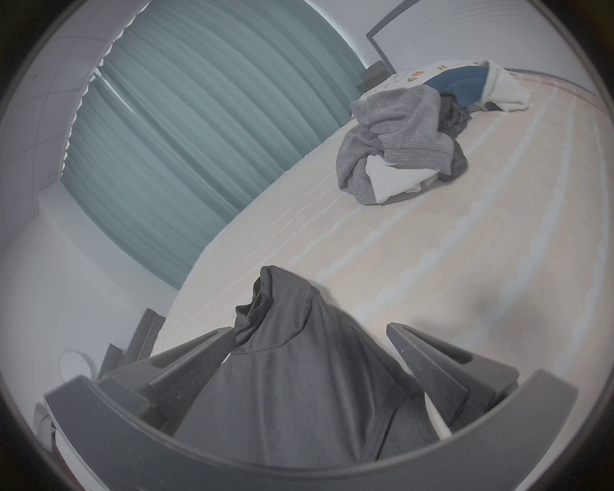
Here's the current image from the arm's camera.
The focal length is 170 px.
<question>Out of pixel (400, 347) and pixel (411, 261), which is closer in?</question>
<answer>Pixel (400, 347)</answer>
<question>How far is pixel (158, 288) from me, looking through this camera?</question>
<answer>1759 millimetres</answer>
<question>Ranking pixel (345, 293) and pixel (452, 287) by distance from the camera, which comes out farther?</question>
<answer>Pixel (345, 293)</answer>
